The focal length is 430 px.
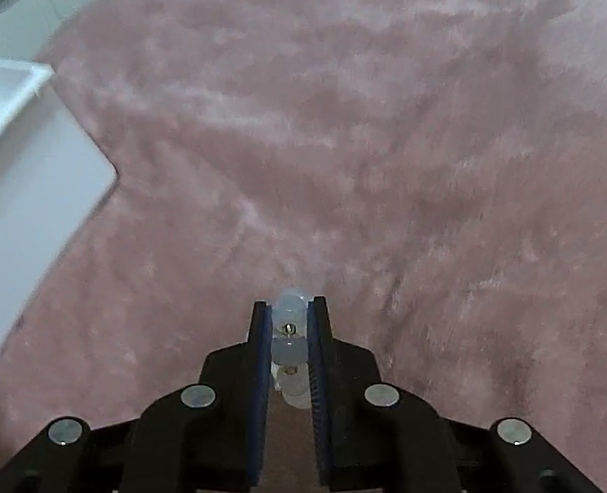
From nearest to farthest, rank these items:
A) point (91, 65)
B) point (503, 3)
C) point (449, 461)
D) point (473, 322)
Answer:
point (449, 461) → point (473, 322) → point (503, 3) → point (91, 65)

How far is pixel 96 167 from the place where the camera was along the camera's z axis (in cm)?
24.4

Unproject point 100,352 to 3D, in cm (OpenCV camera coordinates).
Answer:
(-10.5, 5.7, 20.2)

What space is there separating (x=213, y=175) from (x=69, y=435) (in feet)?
0.625

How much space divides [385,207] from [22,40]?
99.2 centimetres

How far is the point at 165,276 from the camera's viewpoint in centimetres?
21.7

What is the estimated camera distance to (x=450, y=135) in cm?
20.4

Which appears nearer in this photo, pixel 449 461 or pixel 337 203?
pixel 449 461

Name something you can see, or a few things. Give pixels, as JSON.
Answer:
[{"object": "white bead bracelet", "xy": [289, 346]}]

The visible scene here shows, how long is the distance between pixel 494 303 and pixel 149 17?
1.239ft

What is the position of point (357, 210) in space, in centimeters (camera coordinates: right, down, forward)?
(2.7, -1.8, 21.1)

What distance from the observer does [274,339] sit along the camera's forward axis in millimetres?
112

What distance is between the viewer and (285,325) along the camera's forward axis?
4.51 inches

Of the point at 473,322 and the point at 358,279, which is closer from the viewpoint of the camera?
the point at 473,322

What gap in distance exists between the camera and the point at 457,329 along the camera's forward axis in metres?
0.164

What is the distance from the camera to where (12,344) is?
21.6 cm

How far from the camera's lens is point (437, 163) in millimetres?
201

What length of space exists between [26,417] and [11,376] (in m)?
0.032
